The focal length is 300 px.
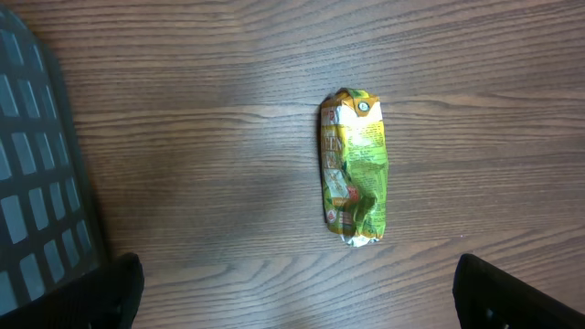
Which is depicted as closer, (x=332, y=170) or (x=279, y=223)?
(x=332, y=170)

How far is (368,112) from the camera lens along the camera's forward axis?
255mm

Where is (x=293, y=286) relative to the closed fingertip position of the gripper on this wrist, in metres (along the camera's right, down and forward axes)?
(0.001, 0.098, 0.226)

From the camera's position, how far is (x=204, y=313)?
1.025 ft

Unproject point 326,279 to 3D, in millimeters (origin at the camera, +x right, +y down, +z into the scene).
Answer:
(36, 125, 325)

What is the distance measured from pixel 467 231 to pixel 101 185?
39.4 cm

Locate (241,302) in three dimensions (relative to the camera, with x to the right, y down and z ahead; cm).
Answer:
(-5.6, 14.6, 31.6)

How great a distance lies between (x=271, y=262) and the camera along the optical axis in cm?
31.4

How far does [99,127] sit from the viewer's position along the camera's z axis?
0.276m

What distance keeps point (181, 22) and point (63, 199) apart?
0.593ft

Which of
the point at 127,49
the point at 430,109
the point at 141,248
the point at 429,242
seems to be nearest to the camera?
the point at 127,49

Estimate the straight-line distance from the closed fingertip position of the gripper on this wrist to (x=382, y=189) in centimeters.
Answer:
18.5

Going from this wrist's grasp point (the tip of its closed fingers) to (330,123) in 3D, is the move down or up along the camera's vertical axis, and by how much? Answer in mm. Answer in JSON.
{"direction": "up", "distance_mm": 71}

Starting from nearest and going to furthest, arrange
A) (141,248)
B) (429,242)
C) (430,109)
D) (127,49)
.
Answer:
(127,49), (141,248), (430,109), (429,242)

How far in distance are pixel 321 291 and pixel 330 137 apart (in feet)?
0.570

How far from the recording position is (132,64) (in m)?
0.272

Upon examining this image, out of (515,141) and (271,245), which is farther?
(515,141)

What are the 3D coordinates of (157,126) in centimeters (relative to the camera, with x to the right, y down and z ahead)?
(-13.0, -3.7, 28.2)

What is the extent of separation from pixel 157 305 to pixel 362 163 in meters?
0.253

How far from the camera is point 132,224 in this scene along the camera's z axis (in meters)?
0.291

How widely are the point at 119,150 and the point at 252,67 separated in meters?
0.150

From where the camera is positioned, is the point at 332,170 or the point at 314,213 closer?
the point at 332,170

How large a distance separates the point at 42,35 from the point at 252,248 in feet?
0.901

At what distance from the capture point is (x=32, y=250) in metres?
0.175

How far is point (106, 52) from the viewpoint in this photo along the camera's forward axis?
26.9 centimetres

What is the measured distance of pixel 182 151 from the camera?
28.8 centimetres

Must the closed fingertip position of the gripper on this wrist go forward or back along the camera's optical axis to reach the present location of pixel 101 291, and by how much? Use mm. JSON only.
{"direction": "back", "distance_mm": 19}
